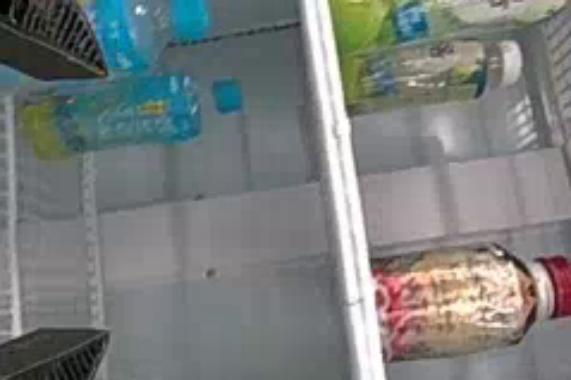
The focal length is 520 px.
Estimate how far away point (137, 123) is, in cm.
47.7
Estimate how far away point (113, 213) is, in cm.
62.6
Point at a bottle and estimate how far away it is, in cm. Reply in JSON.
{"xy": [462, 297], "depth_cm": 30.2}
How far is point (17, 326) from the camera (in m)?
0.44
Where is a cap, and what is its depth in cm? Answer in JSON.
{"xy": [187, 3], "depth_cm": 34.8}
